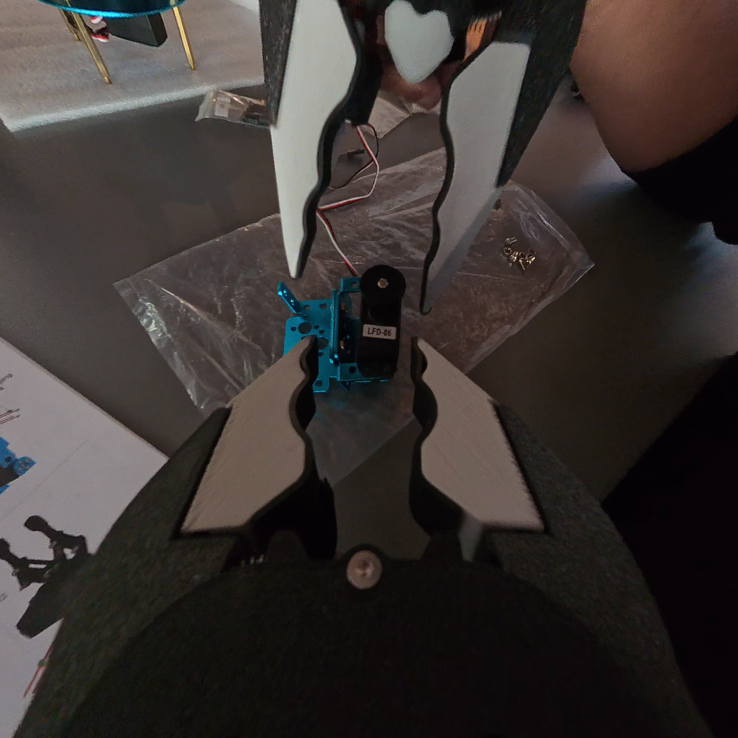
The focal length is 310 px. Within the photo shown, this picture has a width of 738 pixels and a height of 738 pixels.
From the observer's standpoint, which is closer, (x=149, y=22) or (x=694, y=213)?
(x=149, y=22)

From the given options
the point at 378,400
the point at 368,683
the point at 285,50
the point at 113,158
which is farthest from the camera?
the point at 113,158

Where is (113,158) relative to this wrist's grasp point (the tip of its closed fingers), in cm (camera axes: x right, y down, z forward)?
(-18.7, -14.0, 7.4)

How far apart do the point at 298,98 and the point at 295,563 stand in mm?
151

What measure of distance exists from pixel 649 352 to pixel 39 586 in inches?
14.27

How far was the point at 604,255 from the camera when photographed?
260mm

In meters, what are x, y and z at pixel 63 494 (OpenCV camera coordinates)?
(-0.137, 0.056, 0.139)

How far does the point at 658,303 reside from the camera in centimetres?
24.5

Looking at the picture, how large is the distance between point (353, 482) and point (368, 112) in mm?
180

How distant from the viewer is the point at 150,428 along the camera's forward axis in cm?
15.6

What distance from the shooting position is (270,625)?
4.5 cm

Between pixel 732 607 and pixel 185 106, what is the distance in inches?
18.18

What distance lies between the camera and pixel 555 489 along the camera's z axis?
69 mm

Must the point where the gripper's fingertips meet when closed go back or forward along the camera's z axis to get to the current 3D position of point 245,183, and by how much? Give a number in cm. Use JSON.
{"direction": "forward", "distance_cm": 8.3}

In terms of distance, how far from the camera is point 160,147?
0.238 meters

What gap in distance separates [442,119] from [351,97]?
0.035m

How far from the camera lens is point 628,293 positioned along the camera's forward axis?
245 millimetres

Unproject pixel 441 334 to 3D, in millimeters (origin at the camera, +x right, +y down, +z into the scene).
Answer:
(47, -23, 204)

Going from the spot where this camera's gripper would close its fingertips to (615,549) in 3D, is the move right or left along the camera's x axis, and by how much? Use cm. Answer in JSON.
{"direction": "right", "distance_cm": 4.7}

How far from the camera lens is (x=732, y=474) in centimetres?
15.9

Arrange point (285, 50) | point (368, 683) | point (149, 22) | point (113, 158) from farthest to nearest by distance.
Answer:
point (149, 22) > point (113, 158) > point (285, 50) > point (368, 683)

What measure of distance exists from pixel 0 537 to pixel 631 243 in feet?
1.465

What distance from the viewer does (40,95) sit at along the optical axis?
0.777ft

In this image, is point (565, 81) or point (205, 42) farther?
point (565, 81)

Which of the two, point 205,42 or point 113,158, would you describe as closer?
point 113,158

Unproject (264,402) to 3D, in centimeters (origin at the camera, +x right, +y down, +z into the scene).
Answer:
(-3.2, 1.0, 9.4)

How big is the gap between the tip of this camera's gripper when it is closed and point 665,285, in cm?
27.1
